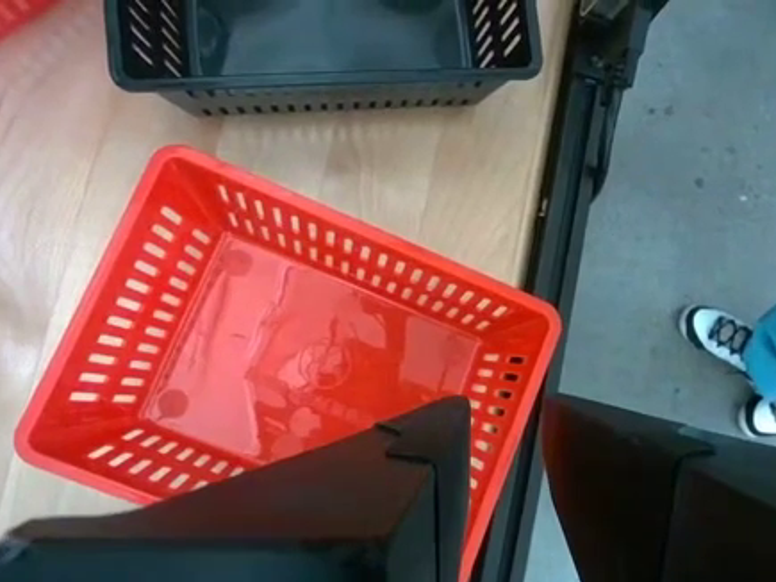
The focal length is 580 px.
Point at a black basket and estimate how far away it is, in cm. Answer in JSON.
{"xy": [238, 56], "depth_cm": 26.3}
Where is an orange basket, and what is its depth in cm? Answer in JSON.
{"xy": [273, 327], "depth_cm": 25.5}
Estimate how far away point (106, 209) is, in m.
0.248
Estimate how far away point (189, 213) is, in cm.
22.4
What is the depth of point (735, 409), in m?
1.159
